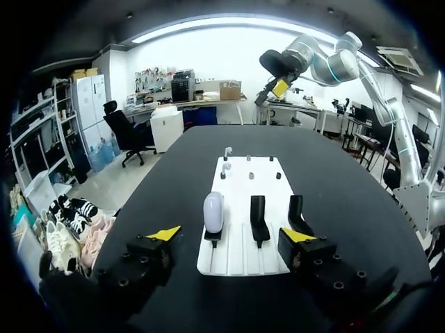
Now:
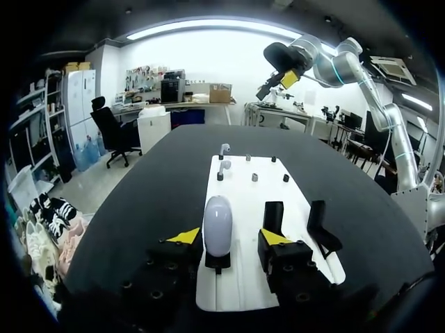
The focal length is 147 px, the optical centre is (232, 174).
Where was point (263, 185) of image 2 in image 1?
[258, 182]
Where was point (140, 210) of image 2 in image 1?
[159, 204]
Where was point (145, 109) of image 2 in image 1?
[157, 110]
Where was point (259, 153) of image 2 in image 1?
[260, 153]
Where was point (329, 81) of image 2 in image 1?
[326, 80]
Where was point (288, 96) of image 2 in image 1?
[298, 90]
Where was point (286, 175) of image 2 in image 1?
[278, 173]
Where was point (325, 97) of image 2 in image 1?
[335, 90]
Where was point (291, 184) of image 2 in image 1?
[283, 181]
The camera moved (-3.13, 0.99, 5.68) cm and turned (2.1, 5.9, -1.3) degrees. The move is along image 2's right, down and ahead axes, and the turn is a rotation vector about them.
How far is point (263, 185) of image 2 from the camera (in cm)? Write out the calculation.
Match in image 1: (258, 182)
Lens distortion: small
Without the rotation = (258, 182) rotated by (-2.1, -5.9, 1.3) degrees = (242, 188)
Shift in x = 242 - 263 = -21 px
Pixels from centre = 242 - 232 = 10 px
Depth = (focal length × move right - pixels from centre × move ahead) / shift = (147 × (-3.13) - 10 × 5.68) / (-21) = (-460.11 - 56.8) / (-21) = -516.91 / (-21) = 24.6 cm
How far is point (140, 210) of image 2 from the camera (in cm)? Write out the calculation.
Match in image 1: (159, 204)
Lens distortion: too large to triangulate
Depth ≈ 18.2 cm
